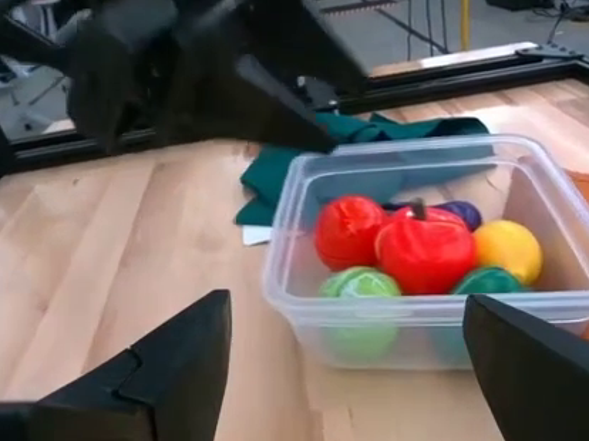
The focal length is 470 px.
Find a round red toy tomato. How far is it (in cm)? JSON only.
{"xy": [426, 243], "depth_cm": 25.8}
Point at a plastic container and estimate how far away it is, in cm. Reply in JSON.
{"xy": [584, 261], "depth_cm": 23.1}
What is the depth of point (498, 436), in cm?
22.1
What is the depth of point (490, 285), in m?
0.239
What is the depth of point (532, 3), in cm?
395.1
